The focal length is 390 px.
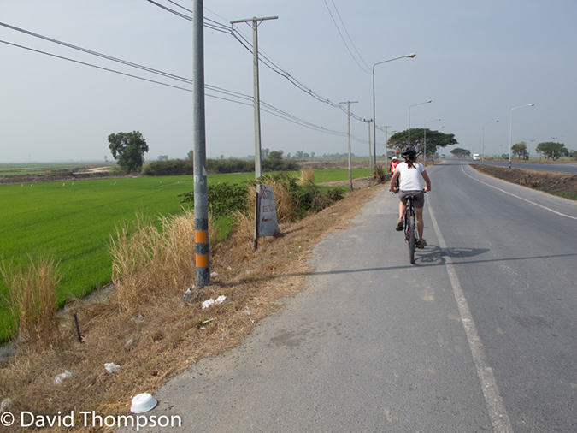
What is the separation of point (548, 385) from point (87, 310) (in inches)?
267

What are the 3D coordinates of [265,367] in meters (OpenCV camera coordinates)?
(-0.21, 1.36, 3.54)

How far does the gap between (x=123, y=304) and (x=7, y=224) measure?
13.0 m

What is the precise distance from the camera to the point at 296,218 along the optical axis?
15102 millimetres

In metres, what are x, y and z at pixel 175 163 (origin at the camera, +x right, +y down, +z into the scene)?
(-22.15, -10.32, 77.00)

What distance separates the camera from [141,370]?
140 inches

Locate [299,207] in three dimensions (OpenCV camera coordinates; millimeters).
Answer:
(452, -365, 15961)

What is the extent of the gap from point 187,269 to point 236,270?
4.10 ft

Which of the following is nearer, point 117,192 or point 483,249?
point 483,249

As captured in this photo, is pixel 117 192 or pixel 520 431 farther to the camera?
pixel 117 192

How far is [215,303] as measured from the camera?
5137mm

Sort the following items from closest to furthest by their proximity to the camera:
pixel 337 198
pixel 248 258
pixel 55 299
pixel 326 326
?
pixel 326 326 → pixel 55 299 → pixel 248 258 → pixel 337 198

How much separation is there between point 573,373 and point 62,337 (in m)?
6.32

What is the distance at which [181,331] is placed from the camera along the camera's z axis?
14.2 ft

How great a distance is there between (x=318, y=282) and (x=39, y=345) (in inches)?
160

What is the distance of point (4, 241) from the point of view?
12734 millimetres

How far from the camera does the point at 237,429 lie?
271 cm

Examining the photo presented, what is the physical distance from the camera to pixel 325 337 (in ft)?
13.3

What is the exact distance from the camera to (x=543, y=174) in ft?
89.2

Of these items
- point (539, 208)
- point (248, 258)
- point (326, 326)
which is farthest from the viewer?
point (539, 208)

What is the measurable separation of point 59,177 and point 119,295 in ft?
193

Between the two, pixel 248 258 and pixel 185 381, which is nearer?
pixel 185 381

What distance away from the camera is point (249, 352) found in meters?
3.83
